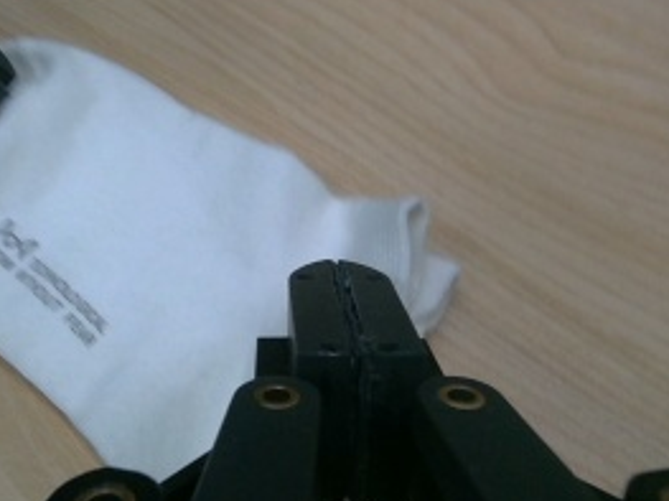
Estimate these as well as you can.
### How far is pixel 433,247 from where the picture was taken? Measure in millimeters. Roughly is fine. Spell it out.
One hundred forty-one millimetres.

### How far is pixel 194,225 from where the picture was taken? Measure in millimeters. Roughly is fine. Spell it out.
One hundred thirty millimetres.

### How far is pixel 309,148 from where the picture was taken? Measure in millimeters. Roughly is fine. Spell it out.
One hundred fifty-nine millimetres.

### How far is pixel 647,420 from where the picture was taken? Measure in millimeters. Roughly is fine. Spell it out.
One hundred twenty millimetres.

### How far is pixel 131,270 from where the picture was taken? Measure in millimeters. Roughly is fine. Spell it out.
One hundred twenty-three millimetres.

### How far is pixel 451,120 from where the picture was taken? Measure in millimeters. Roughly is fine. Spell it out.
One hundred sixty-three millimetres.

